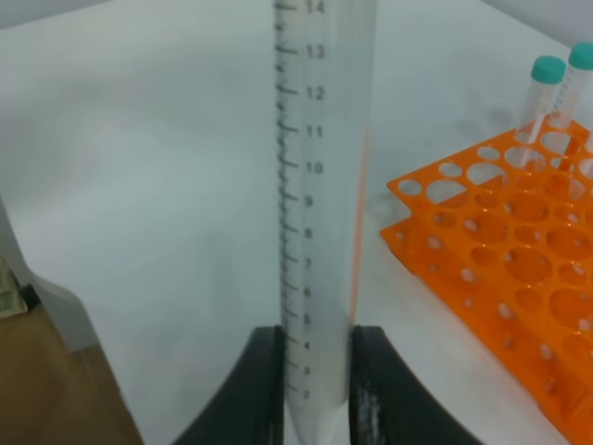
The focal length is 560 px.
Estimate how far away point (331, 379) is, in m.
0.13
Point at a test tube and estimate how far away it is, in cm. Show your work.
Pixel: (548, 69)
Edges: (524, 141), (553, 56)
Apparent size = sqrt((553 - 524)**2 + (141 - 56)**2) = 90 px
Real size ~ 6.6 cm
Distance from the camera = focal length * real size / apparent size = 560 * 6.6 / 90 = 41.1 cm
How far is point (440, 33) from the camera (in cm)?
66.2
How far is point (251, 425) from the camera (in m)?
0.08
